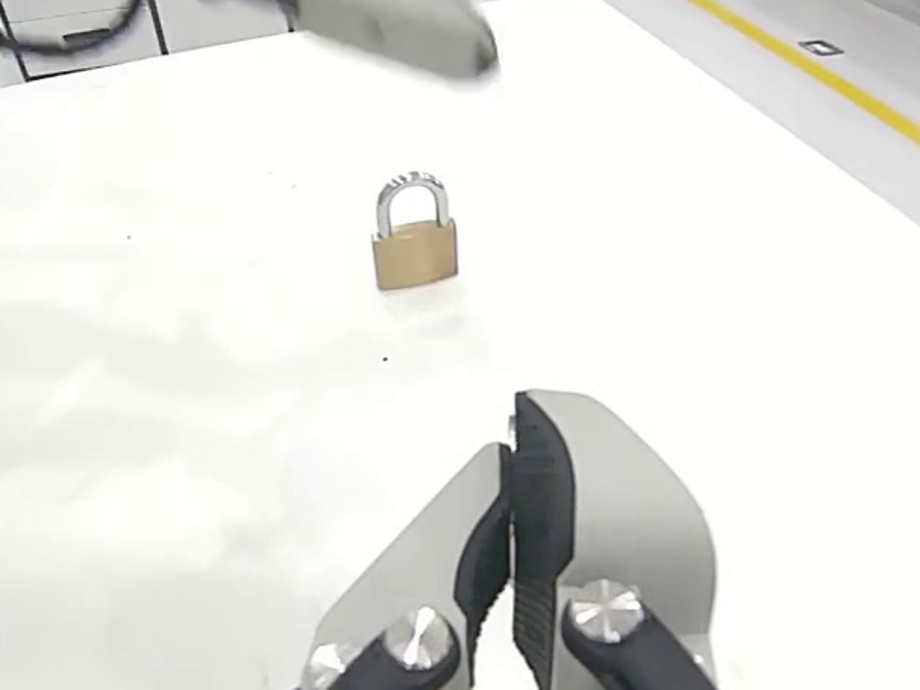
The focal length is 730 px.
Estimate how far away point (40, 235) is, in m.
0.426
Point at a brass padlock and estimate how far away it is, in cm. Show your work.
Position in the image: (423, 250)
Edges: (376, 235), (453, 224)
Apparent span = √((453 - 376)² + (235 - 224)²) = 78 px
True span ≈ 4.0 cm
Distance from the camera = focal length × true span / apparent span = 730 × 4.0 / 78 = 37.4 cm
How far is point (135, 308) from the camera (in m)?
0.383
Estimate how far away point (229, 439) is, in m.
0.326
